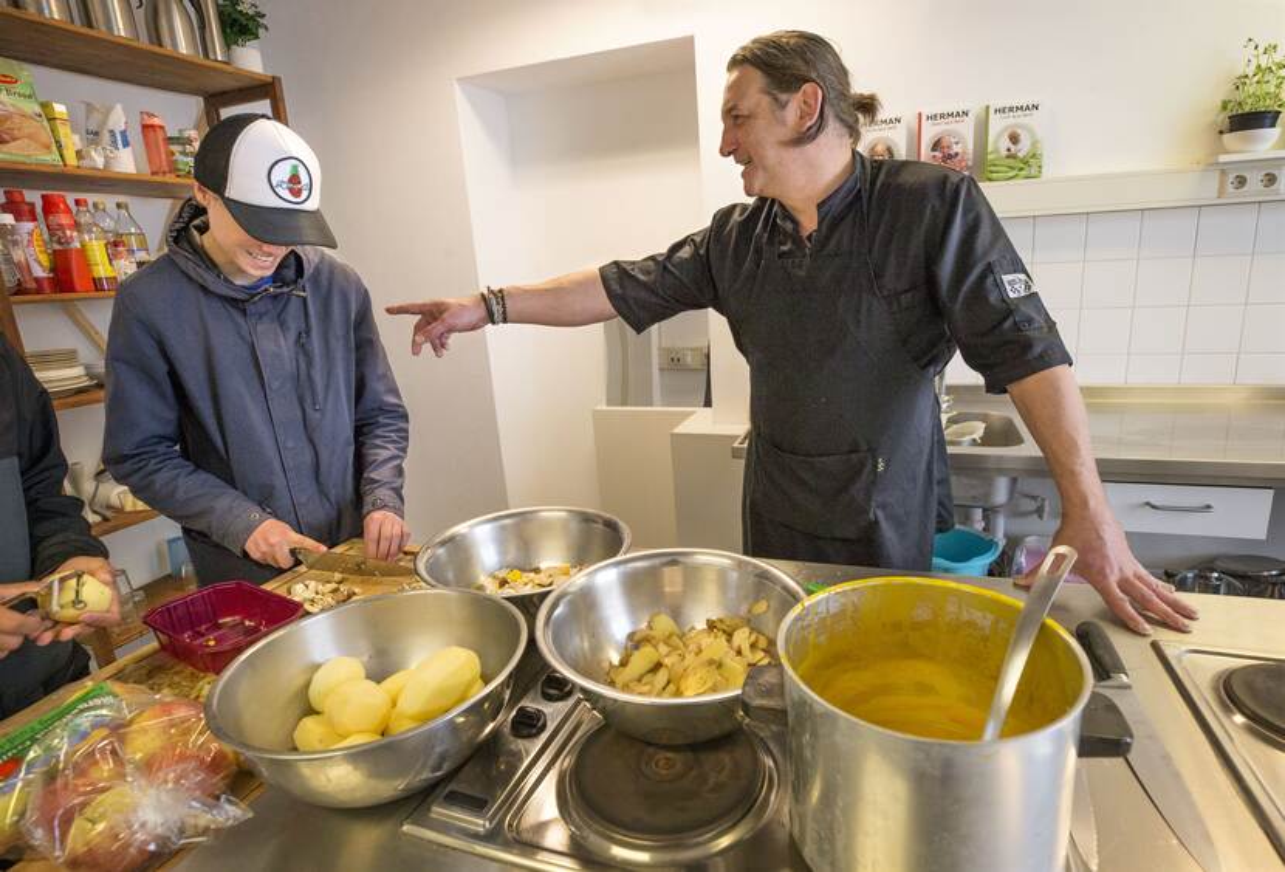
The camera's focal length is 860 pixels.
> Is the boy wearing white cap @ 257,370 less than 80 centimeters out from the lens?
Nope.
